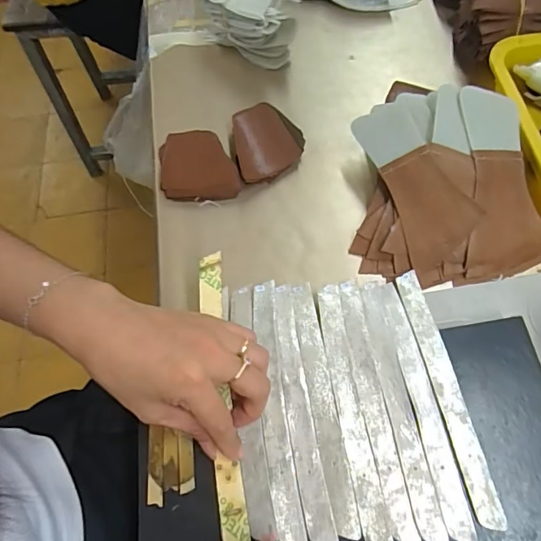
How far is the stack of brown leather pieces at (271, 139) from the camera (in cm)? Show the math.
Edge pixels: (262, 103), (262, 184)
Real size ~ 8.3 cm
Apparent size = 184 - 103 = 81 px
Focal length ~ 460 px
Distance from the camera = focal length * real size / apparent size = 460 * 8.3 / 81 = 47.1 cm
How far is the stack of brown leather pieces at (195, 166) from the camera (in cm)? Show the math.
Edge pixels: (158, 180), (241, 180)
Real size ~ 8.3 cm
Apparent size = 241 - 158 = 83 px
Distance from the camera = focal length * real size / apparent size = 460 * 8.3 / 83 = 46.0 cm
